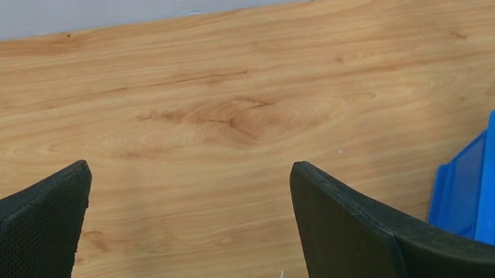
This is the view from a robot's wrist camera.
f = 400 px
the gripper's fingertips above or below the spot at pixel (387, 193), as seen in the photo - above
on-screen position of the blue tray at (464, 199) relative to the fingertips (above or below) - below
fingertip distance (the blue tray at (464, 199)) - 23.5 cm
